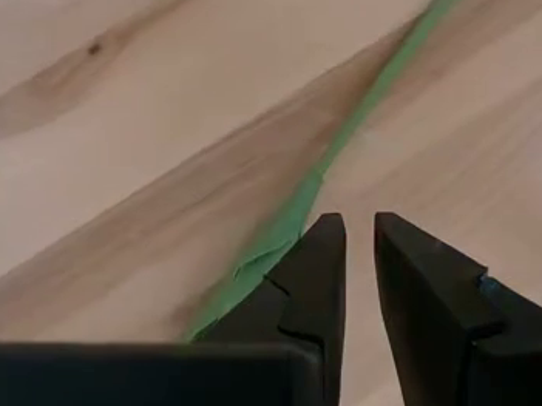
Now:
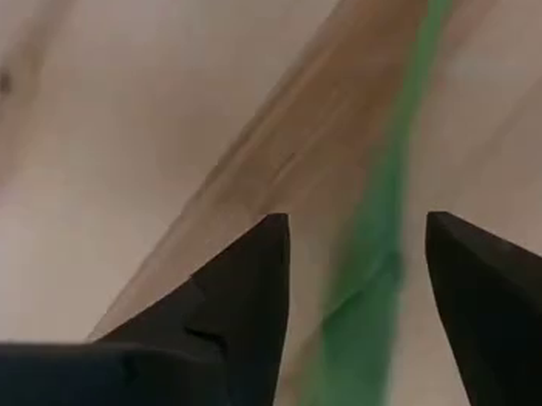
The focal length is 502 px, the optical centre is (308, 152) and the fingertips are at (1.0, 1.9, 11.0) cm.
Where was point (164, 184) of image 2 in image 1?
[166, 146]
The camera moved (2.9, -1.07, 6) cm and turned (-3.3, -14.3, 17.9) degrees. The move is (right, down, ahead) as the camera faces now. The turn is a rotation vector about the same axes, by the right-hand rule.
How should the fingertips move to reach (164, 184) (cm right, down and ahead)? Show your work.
Same point in image 1: (166, 146)
Lens distortion: small
Corrected for the turn = (166, 146) rotated by (3.3, 14.3, -17.9) degrees = (293, 141)
Parallax in x = 293 - 164 = 129 px
Pixels from centre = 293 - 308 = -15 px
Depth = (focal length * move right - pixels from centre * move ahead) / parallax = (502 * 2.9 - (-15) * 6) / 129 = (1455.8 - (-90)) / 129 = 1545.8 / 129 = 12.0 cm
Right of the camera = (x - centre x) * depth / focal length = (164 - 308) * 12.0 / 502 = -3.4 cm
Down from the camera = (y - centre y) * depth / focal length = (184 - 152) * 12.0 / 502 = 0.8 cm
Offset = (right, down, depth) - fingertips = (-3.4, 0.8, 12.0) - (1.0, 1.9, 11.0) = (-4.4, -1.1, 1.0) cm
Would closing now pinch that exact spot? maybe
